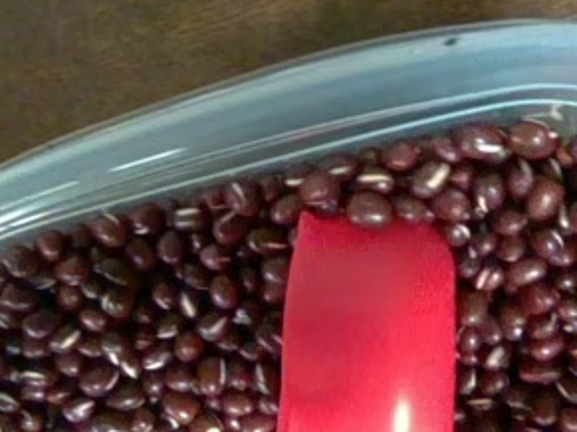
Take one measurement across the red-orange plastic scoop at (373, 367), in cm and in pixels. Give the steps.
Real size ≈ 3.2 cm
Edge pixels: (282, 359), (452, 374)
Size in the image = √((452 - 282)² + (374 - 359)²) = 171 px
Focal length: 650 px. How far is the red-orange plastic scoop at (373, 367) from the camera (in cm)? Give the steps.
Distance = focal length · real size / size in the image = 650 · 3.2 / 171 = 12.2 cm
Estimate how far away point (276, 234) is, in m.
0.127
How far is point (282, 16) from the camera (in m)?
0.157
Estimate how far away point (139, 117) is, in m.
0.166
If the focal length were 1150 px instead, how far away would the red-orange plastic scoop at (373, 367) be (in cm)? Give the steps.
Distance = focal length · real size / size in the image = 1150 · 3.2 / 171 = 21.5 cm
